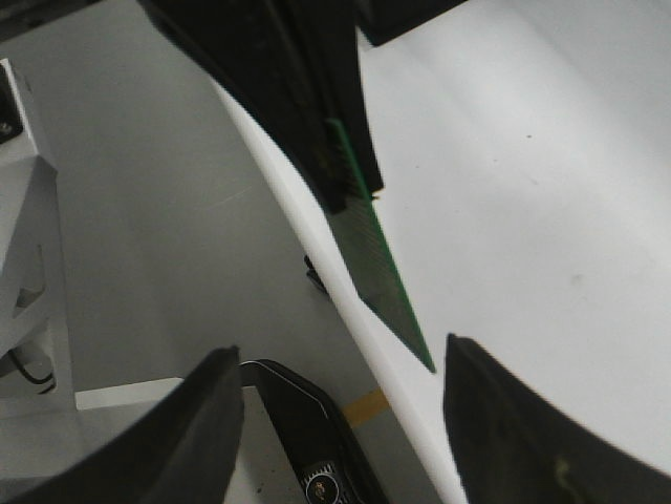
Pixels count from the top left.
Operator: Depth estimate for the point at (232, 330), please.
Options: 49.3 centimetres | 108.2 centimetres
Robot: 108.2 centimetres
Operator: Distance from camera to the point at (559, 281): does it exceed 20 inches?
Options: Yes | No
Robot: No
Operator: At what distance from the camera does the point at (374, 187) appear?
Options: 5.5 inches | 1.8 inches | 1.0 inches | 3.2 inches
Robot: 5.5 inches
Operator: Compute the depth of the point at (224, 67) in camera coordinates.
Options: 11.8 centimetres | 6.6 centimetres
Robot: 11.8 centimetres
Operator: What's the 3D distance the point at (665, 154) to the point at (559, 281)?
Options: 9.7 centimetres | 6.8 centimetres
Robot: 9.7 centimetres
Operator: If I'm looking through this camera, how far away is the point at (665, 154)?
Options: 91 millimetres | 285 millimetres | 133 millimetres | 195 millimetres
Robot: 285 millimetres
